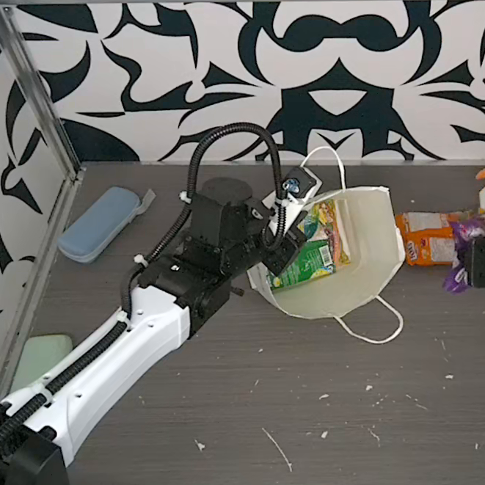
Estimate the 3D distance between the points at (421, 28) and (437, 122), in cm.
23.2
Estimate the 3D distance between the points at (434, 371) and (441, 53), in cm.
59.9
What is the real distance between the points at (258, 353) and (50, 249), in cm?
52.2
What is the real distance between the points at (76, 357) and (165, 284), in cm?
12.2
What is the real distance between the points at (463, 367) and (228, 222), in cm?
53.4
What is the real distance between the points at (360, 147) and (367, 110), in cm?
10.6
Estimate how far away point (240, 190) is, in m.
0.627
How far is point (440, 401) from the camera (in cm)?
89.6
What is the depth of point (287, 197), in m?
0.671
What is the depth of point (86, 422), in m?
0.470
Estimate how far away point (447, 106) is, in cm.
117.9
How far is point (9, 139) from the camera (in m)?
1.050
